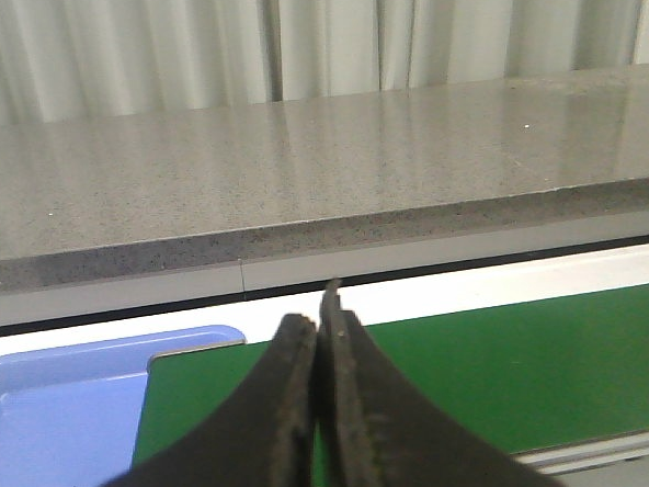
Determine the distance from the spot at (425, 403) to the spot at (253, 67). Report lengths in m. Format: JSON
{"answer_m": 1.158}
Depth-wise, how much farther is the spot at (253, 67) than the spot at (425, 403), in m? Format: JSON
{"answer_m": 1.072}
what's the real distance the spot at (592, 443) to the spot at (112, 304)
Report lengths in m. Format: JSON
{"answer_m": 0.495}
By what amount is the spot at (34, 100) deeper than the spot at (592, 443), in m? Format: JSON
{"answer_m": 0.743}
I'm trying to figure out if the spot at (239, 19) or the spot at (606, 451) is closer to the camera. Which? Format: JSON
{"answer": "spot at (606, 451)"}
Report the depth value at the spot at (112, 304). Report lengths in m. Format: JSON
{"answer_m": 0.617}
